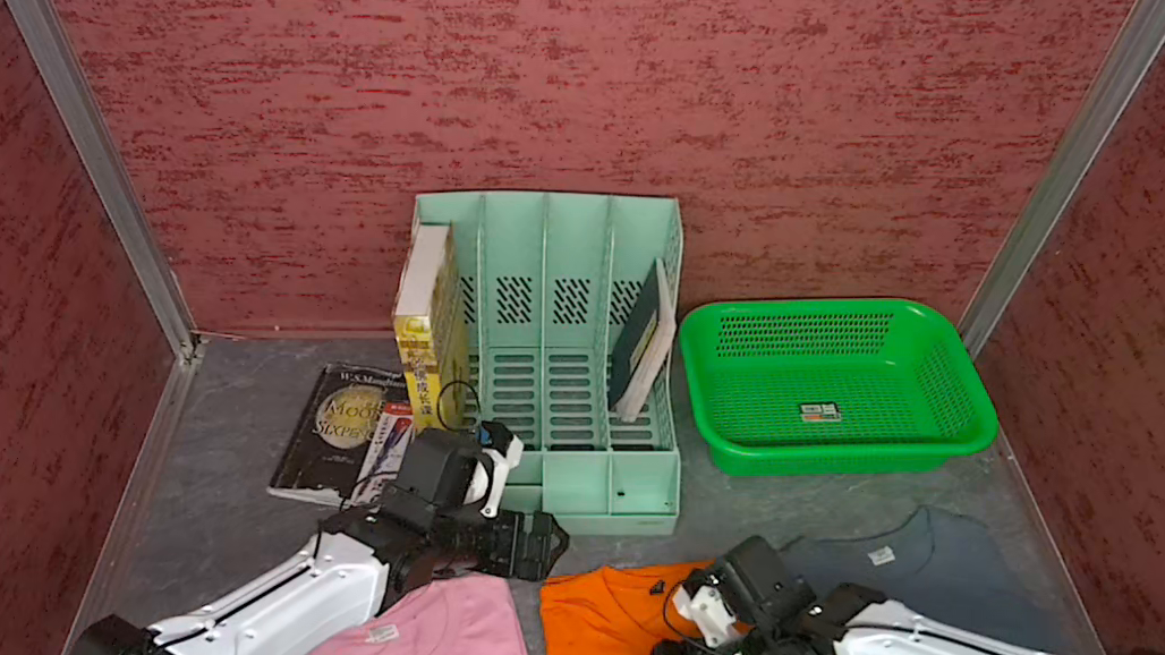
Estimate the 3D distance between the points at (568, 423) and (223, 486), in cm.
46.3
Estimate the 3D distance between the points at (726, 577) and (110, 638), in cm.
49.4
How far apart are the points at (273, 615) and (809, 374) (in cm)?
87.8
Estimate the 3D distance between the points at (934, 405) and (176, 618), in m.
0.993
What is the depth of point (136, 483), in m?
1.125
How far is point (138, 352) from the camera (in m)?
1.155
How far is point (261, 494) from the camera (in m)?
1.058
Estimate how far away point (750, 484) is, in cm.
106.9
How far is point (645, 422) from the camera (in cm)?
112.5
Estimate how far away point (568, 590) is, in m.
0.932
